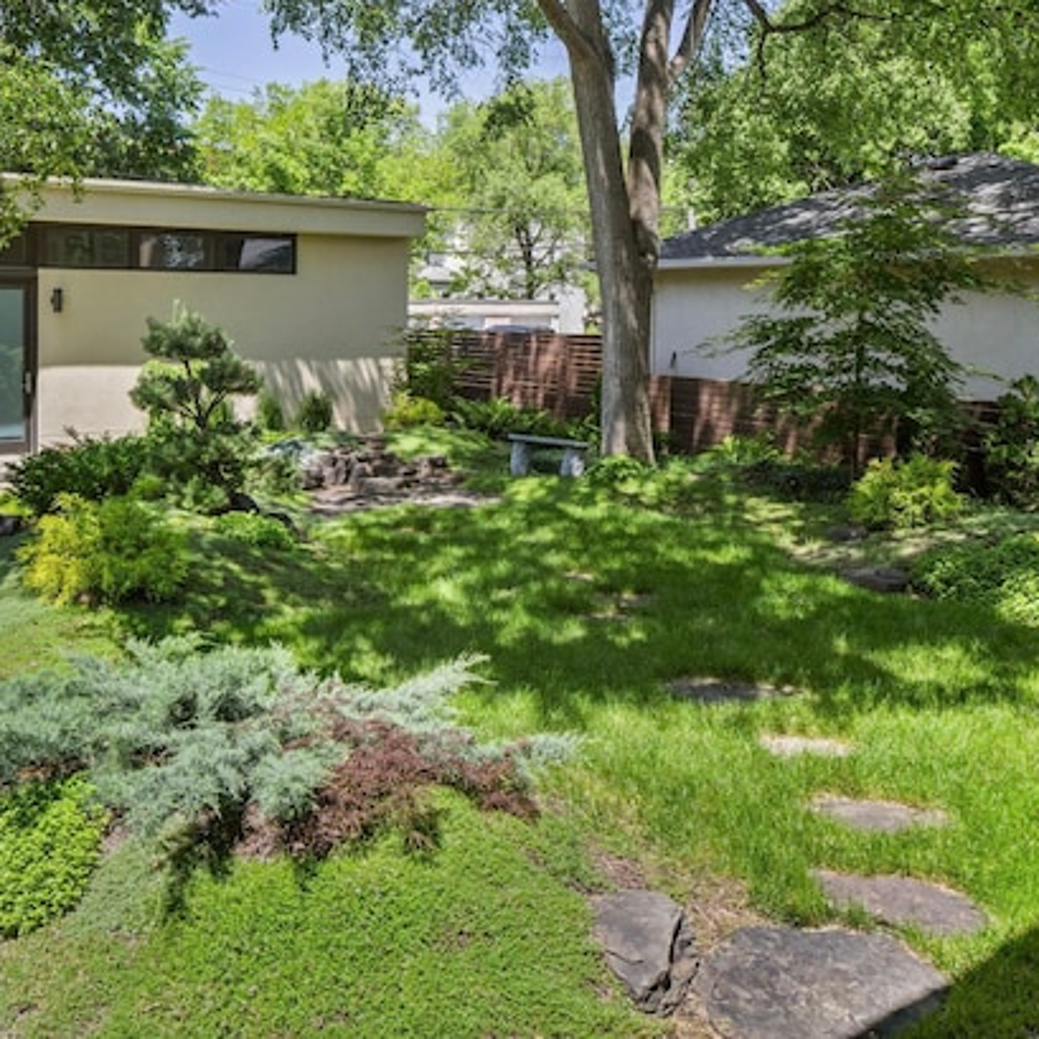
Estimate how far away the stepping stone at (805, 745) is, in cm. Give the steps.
Opposite edges: (760, 745), (851, 748)
True size ≈ 37.5 cm
Size in pixels = √((851 - 760)² + (748 - 745)²) = 91 px
Focal length ≈ 1140 px
Depth = focal length × true size / size in pixels = 1140 × 37.5 / 91 = 469.8 cm
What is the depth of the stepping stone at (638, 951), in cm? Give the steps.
Opposite edges: (647, 889), (647, 1012)
True size ≈ 33.8 cm
Size in pixels = 1012 - 889 = 123 px
Depth = focal length × true size / size in pixels = 1140 × 33.8 / 123 = 313.3 cm
